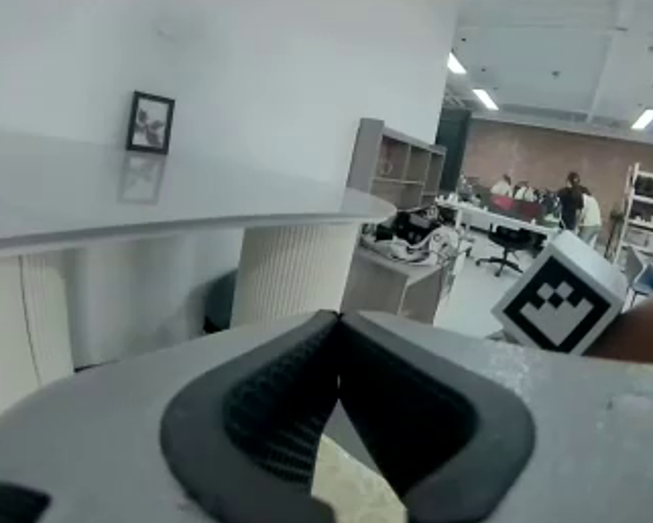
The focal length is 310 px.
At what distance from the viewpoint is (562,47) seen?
7.627 feet

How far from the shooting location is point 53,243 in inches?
9.11

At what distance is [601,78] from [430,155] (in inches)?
129.30

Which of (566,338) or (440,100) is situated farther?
(440,100)

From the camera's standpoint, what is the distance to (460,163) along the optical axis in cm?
227.5

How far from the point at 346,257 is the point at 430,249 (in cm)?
76.8

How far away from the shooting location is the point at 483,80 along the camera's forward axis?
13.379 ft

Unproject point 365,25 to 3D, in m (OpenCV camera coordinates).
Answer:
(0.179, -1.063, 1.111)

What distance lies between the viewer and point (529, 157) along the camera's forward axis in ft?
14.868

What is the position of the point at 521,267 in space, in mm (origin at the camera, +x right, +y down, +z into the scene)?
(2656, 212, 3882)

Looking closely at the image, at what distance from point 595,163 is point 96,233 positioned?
6206 millimetres

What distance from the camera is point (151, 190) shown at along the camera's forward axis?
0.423 meters

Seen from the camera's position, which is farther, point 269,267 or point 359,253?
point 359,253

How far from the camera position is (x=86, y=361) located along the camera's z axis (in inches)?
33.85

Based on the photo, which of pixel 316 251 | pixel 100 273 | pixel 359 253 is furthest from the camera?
pixel 359 253

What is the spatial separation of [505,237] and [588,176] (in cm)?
239.2

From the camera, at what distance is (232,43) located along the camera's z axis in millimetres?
749

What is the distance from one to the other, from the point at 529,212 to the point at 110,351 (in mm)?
3887

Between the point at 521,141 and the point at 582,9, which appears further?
the point at 521,141

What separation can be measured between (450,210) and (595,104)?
9.819 ft

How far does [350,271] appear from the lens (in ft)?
5.013

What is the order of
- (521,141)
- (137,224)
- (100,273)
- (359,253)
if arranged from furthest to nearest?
(521,141) > (359,253) > (100,273) > (137,224)

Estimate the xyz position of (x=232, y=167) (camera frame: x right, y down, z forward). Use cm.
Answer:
(-27.6, -26.2, 84.1)
